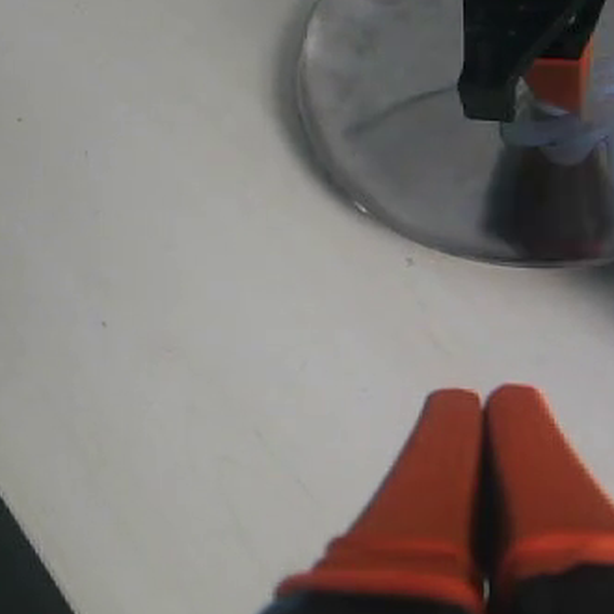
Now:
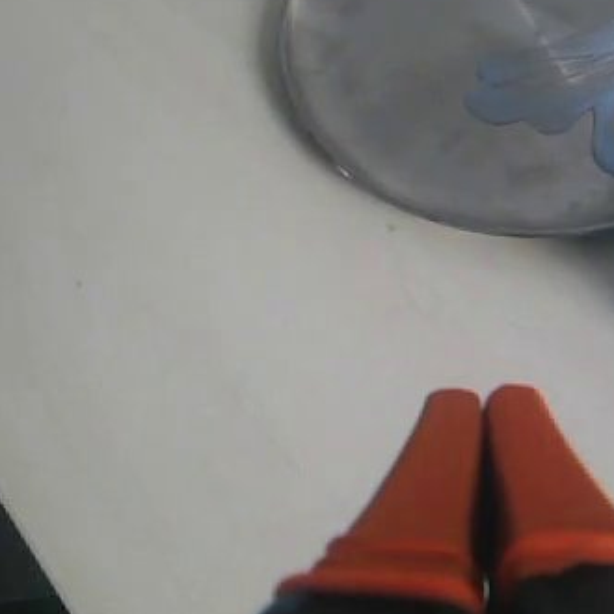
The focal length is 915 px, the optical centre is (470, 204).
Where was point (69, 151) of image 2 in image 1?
[92, 195]
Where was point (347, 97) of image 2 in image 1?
[362, 134]
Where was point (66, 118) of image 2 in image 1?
[88, 162]
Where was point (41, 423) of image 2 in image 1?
[68, 465]
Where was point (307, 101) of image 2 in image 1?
[324, 139]
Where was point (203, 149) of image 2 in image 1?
[223, 189]
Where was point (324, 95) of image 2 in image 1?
[340, 133]
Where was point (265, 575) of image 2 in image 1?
hidden
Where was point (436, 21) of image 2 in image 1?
[449, 57]
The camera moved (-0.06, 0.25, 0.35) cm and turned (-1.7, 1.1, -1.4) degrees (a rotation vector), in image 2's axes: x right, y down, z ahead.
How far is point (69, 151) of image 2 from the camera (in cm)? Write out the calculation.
Match in image 1: (92, 195)
Lens distortion: small
Corrected for the turn = (92, 195) rotated by (1.7, -1.1, 1.4) degrees = (72, 158)
Disparity in y = 158 − 151 = 7 px, too small to triangulate
Depth by eye ≈ 44.5 cm
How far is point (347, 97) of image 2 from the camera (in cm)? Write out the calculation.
Match in image 1: (362, 134)
Lens distortion: small
Corrected for the turn = (362, 134) rotated by (1.7, -1.1, 1.4) degrees = (346, 104)
Disparity in y = 104 − 97 = 7 px, too small to triangulate
Depth by eye ≈ 45.0 cm
